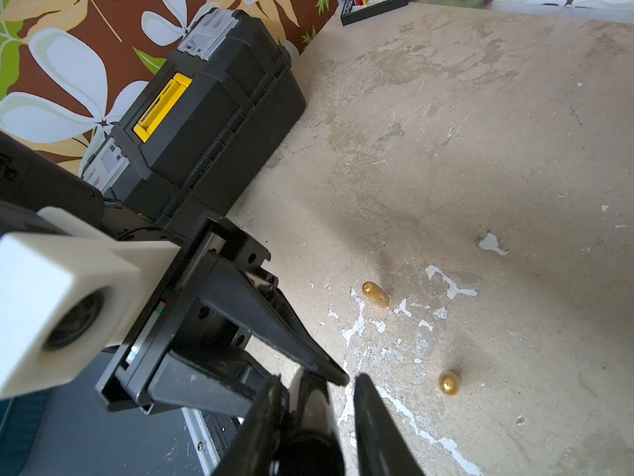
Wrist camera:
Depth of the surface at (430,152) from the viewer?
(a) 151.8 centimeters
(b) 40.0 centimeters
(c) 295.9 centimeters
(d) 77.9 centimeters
b
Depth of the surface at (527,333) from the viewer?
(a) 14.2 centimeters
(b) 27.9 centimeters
b
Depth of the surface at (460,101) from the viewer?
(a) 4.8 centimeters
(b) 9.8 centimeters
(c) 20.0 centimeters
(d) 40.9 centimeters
d
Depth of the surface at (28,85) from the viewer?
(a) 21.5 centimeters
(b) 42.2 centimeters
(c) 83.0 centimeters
b
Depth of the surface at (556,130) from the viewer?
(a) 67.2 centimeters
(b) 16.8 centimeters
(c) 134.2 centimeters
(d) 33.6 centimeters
d
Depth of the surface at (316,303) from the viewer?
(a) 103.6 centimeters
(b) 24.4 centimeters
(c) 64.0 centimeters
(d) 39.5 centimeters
d
